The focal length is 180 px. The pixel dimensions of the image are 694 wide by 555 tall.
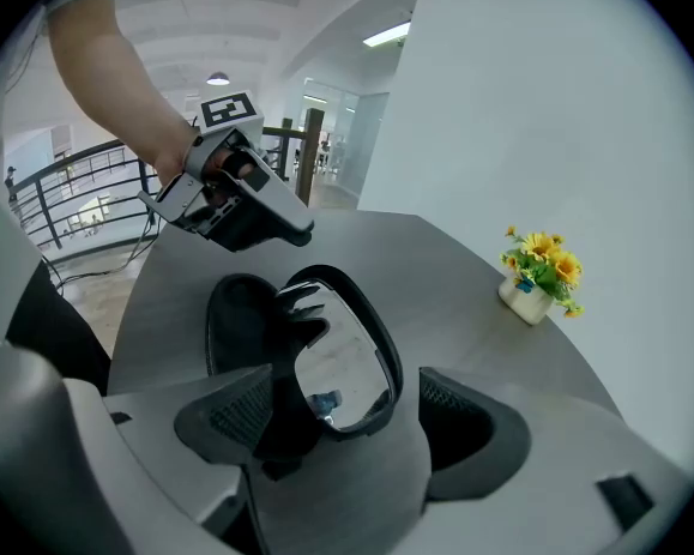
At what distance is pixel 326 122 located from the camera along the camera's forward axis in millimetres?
3141

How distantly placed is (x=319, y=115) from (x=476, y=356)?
6.664 ft

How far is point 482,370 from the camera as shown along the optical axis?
189 mm

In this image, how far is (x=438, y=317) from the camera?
25.1cm

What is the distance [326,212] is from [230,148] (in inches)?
12.29

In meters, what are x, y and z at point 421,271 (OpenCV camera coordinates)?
(0.143, -0.011, 0.338)

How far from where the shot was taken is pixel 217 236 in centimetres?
19.5

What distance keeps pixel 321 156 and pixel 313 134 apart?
291.7 cm

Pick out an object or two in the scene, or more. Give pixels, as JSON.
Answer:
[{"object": "base hollow", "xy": [236, 325]}]

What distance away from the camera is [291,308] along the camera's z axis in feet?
0.488

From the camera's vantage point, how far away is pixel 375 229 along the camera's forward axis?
440 mm

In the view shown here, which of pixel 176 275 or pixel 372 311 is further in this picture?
pixel 176 275

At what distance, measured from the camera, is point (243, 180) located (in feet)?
0.472

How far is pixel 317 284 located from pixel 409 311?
146 millimetres

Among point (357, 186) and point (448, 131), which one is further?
point (357, 186)

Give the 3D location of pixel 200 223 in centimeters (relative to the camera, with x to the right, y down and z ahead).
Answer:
(-16.9, -6.3, 17.1)

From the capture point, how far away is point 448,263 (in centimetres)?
40.9

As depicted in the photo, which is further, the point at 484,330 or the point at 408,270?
the point at 408,270
